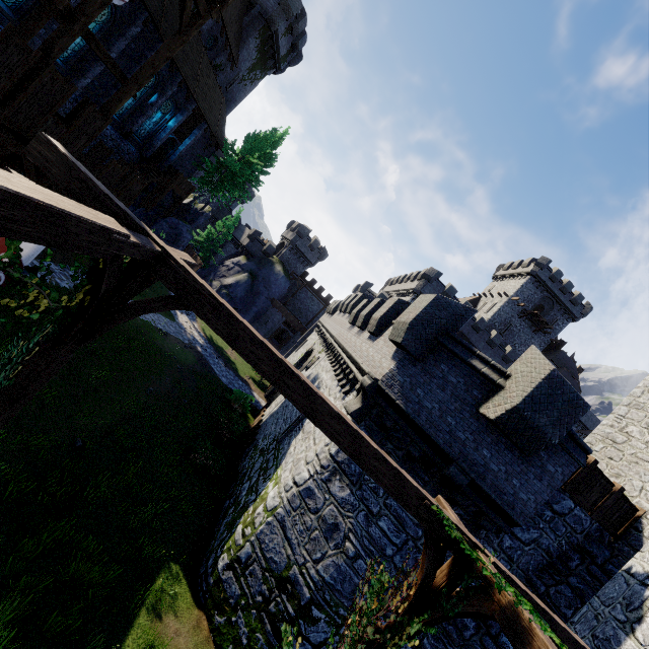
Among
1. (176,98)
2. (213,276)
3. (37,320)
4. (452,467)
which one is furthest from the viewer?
(213,276)

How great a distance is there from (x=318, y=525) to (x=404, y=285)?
44.1 meters

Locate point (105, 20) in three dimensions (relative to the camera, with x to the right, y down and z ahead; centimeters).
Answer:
(-1120, -1556, 1662)

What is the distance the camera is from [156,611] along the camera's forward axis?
340 inches

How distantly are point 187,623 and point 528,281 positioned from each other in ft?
182

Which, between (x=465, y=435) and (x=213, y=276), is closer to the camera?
(x=465, y=435)

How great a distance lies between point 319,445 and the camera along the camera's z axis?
10.7m

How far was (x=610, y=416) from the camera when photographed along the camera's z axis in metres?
12.2

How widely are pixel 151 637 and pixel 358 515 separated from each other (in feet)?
19.0

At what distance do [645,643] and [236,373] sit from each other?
26.8 m

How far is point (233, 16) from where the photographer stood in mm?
27094

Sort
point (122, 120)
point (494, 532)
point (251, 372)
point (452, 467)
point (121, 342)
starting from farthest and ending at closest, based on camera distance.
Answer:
point (251, 372)
point (122, 120)
point (121, 342)
point (494, 532)
point (452, 467)

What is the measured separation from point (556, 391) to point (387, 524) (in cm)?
530

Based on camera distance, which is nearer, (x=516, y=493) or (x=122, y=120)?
(x=516, y=493)

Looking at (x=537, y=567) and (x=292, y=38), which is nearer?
(x=537, y=567)

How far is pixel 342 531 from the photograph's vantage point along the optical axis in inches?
350

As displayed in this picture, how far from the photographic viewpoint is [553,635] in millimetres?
2348

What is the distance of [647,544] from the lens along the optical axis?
24.4ft

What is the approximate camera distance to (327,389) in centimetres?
1529

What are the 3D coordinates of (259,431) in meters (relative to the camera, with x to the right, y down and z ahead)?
(-4.07, 6.66, 20.20)

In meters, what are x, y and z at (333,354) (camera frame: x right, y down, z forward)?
(0.52, 1.82, 19.73)

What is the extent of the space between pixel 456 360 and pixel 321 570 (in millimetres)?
6737

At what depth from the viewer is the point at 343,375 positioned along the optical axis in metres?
14.5
